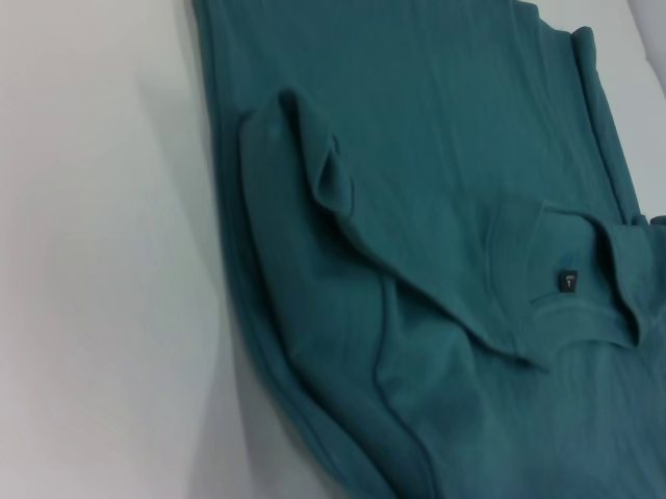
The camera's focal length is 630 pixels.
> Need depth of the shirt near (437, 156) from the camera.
Estimated at 36.8 centimeters.
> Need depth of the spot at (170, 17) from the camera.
Estimated at 26.2 centimeters.
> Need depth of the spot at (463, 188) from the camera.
Estimated at 37.5 centimeters.
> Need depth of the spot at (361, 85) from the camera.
Estimated at 33.8 centimeters.
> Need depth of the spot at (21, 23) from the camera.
Estimated at 21.3 centimeters.
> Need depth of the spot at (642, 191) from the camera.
Estimated at 64.0 centimeters.
